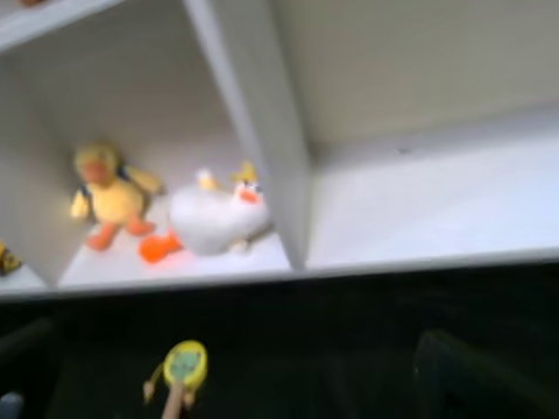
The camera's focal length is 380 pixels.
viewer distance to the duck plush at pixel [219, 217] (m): 0.390
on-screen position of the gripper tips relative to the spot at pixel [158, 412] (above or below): above
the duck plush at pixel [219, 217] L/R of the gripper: left
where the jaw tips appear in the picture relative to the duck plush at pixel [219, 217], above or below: below
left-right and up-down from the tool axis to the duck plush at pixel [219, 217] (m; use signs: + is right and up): (-0.028, -0.115)
